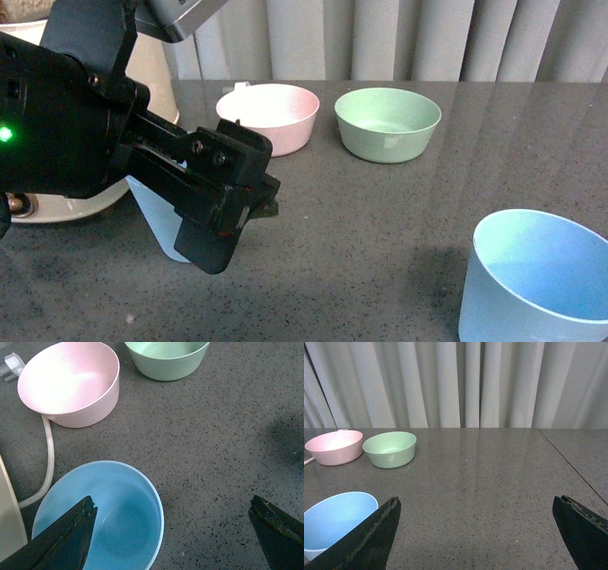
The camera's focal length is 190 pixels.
In the comparison between pixel [212, 397] and the sky-blue plastic tumbler located at [124, 527], the closer to the camera is the sky-blue plastic tumbler located at [124, 527].
The round pink bowl located at [71, 382] and the sky-blue plastic tumbler located at [124, 527] are 0.214 m apart.
The estimated depth of the round pink bowl located at [71, 382] from the camera is 0.268 m.
Pixel [142, 536] has a depth from the camera of 0.180 m.
Measured from the camera, pixel [270, 386] is 0.242 m away.
As the crow flies, pixel [284, 480] to pixel [200, 542] is 0.108 m.
The z-distance from the camera to pixel [262, 351] is 0.269 m.
